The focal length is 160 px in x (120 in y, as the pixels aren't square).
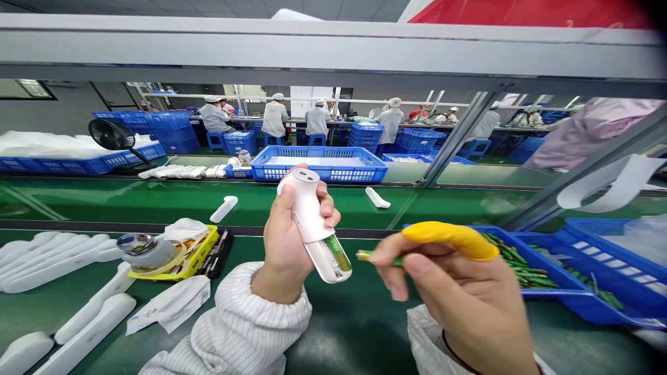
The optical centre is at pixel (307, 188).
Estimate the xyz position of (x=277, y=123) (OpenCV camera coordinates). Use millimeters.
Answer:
(-573, -1624, 3090)

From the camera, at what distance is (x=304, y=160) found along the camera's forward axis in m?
1.04

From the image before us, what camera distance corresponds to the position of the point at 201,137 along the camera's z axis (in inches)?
140.56

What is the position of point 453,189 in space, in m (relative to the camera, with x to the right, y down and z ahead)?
(0.756, 0.011, 0.842)

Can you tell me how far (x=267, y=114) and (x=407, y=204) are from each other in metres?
3.28

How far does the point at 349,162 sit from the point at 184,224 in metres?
0.93

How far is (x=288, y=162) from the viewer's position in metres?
1.05

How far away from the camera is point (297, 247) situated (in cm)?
14.4

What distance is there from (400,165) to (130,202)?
2.16 metres

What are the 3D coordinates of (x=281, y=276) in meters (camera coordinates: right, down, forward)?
(-0.023, 0.104, 0.144)

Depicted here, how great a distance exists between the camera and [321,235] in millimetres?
151

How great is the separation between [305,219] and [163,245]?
325 mm

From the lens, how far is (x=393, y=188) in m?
0.79

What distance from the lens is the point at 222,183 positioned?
79.8 centimetres

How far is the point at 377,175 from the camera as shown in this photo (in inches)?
28.81

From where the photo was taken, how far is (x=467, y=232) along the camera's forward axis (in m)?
0.10

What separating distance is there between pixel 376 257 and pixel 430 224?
4.7 centimetres
